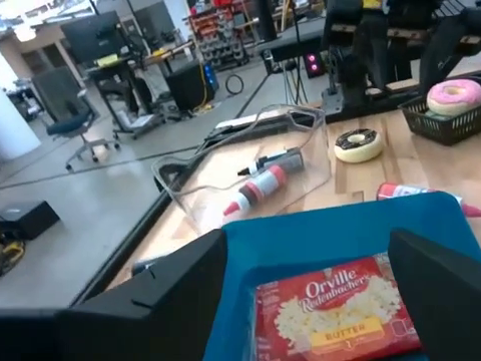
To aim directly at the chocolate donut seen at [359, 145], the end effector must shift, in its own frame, down.
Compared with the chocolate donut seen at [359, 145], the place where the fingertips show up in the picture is lower.
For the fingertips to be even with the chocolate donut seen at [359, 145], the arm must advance 42.8 centimeters.
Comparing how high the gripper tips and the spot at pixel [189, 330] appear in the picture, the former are higher.
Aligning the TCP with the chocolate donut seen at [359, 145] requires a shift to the right.
